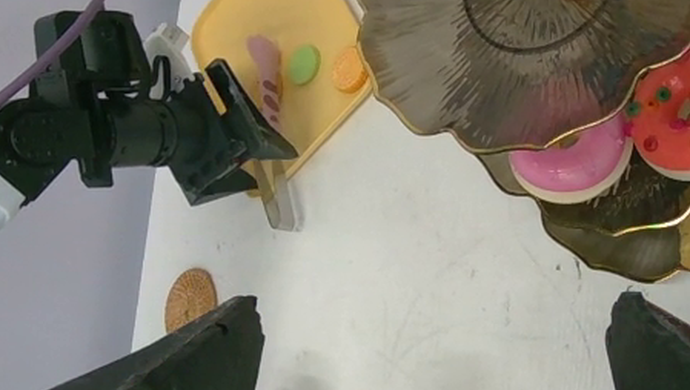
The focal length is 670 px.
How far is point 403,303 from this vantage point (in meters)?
0.594

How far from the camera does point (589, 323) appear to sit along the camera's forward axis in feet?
1.534

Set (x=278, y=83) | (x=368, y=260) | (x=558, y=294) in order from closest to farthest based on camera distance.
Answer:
(x=558, y=294) < (x=368, y=260) < (x=278, y=83)

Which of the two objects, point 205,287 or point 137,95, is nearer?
point 137,95

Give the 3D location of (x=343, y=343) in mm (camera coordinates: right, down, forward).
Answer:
(0, 142, 634)

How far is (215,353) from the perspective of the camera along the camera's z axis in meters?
0.122

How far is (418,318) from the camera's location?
0.578m

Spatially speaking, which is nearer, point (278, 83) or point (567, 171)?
point (567, 171)

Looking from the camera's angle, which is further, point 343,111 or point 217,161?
point 343,111

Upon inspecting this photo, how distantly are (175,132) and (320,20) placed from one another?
0.237 metres

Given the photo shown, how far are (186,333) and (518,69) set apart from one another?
0.192 meters

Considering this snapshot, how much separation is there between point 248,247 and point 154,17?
0.408 metres

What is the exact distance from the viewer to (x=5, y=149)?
19.37 inches

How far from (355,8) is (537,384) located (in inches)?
17.17

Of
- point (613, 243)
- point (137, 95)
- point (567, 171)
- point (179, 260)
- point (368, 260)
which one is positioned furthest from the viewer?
point (179, 260)

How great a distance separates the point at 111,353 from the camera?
0.906 metres

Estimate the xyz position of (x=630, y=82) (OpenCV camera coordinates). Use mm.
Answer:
(99, -39, 221)

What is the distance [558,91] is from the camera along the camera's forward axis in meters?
0.247

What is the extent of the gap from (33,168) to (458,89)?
0.350 m

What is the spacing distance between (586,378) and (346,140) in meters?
0.342

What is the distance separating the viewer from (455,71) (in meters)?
0.285

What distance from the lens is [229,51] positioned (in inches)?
34.07

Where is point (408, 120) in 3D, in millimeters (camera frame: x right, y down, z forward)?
(28, -32, 284)
